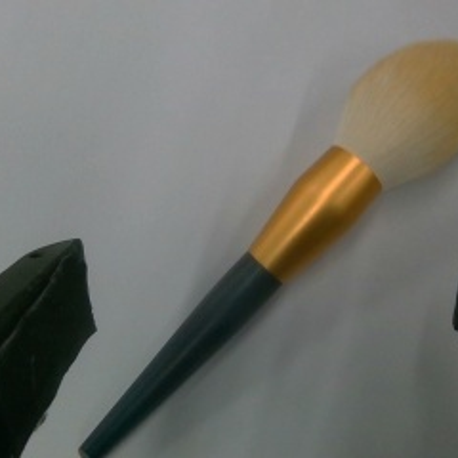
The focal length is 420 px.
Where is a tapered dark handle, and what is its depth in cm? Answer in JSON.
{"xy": [247, 285], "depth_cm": 13.8}
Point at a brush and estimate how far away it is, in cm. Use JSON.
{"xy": [418, 98], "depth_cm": 12.1}
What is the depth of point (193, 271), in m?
0.16
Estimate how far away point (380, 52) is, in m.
0.16
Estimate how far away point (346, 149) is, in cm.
13.1
